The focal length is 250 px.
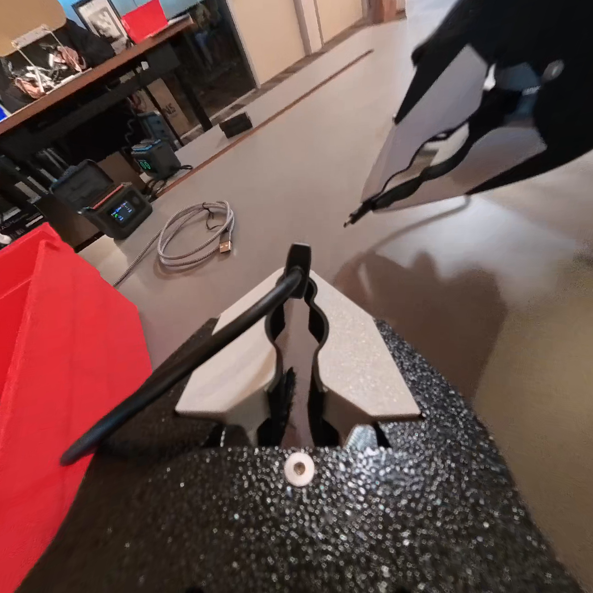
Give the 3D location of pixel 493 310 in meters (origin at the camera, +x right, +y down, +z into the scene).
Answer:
(0.120, 0.008, 0.152)

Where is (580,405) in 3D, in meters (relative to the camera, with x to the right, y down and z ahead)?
(0.131, 0.050, 0.115)

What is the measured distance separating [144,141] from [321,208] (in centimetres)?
41.1

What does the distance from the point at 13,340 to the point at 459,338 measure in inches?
14.08

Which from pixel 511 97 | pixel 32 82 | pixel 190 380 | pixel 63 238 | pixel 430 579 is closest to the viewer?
pixel 430 579

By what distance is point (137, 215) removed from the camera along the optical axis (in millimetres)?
382

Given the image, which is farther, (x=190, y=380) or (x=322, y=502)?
(x=190, y=380)

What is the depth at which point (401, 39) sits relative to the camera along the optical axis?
1.637 feet

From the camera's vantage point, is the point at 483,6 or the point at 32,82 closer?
the point at 483,6

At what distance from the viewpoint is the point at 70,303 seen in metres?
0.158

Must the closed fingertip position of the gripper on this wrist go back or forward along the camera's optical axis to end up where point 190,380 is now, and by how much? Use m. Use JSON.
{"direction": "back", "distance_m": 0.081}

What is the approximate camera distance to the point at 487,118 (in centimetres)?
13.2

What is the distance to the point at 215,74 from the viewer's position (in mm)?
3187

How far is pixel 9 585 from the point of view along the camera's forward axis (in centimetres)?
6.2

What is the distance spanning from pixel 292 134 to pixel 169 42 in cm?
146.5

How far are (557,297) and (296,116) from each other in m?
0.463

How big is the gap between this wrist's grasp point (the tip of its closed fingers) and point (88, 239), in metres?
0.540

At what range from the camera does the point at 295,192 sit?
0.300 m

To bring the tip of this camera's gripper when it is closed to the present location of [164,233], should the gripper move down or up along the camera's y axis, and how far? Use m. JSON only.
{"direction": "up", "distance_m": 0.074}

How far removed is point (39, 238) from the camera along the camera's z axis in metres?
0.197

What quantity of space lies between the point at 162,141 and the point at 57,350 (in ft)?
1.507

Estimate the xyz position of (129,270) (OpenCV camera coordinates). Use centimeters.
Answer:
(-21.3, -3.3, 31.7)

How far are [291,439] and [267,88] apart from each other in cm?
426.1

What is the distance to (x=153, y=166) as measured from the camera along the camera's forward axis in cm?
45.3

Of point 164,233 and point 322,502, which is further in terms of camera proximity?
point 164,233

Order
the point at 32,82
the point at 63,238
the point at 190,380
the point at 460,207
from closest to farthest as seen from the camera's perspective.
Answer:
the point at 190,380 → the point at 460,207 → the point at 63,238 → the point at 32,82

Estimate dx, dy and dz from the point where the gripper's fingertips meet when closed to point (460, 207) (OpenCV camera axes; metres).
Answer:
(0.136, -0.058, 0.053)
